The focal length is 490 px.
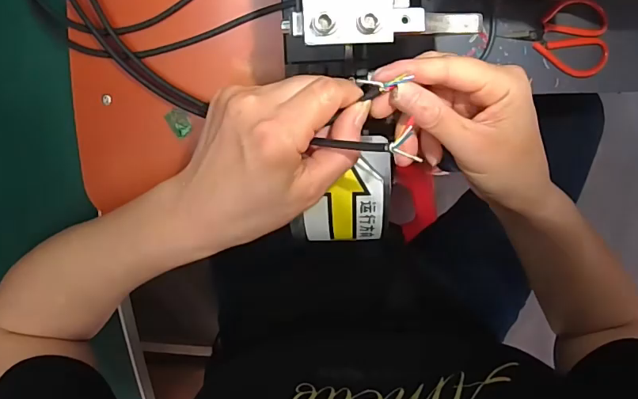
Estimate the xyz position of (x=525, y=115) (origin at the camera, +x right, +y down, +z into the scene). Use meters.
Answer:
(0.114, -0.043, 0.248)

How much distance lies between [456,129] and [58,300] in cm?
25.6

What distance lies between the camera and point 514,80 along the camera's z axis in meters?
0.24

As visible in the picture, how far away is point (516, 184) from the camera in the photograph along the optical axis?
0.848 feet

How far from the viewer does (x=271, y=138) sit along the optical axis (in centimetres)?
22.3

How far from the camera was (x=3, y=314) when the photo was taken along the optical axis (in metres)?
0.28

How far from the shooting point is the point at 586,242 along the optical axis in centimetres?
30.0

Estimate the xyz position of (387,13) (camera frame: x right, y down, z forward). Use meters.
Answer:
(0.031, -0.082, 0.204)

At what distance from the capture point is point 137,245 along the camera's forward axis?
263mm

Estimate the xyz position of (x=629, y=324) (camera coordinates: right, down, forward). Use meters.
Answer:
(0.253, 0.113, 0.335)

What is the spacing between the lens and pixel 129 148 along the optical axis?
0.31 metres

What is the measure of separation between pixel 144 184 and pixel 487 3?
32.1cm

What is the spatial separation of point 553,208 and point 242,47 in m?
0.21

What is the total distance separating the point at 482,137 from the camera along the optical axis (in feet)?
0.82

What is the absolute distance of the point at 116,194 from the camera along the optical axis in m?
0.32
